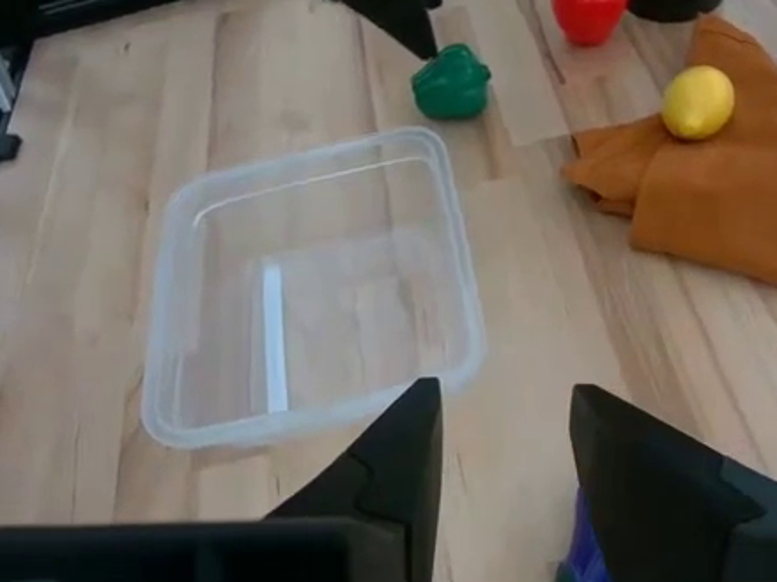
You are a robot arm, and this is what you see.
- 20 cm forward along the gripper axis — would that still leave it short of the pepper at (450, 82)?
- yes
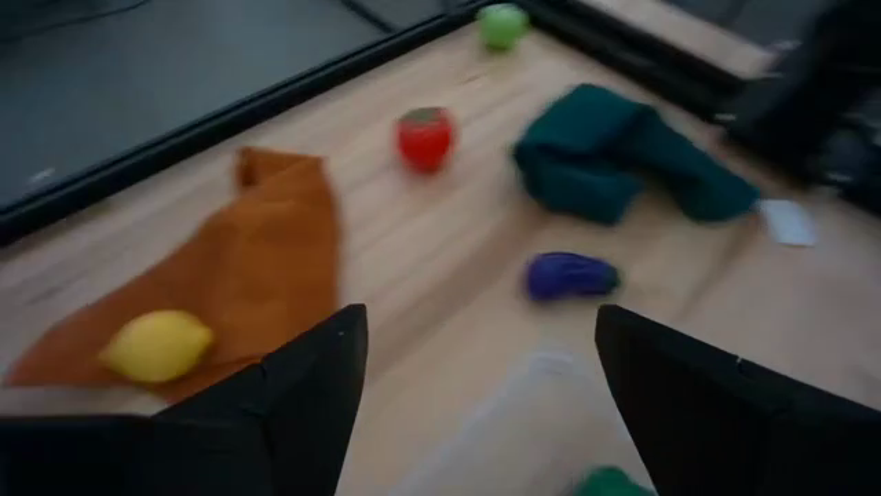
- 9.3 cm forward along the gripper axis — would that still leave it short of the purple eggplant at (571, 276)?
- yes
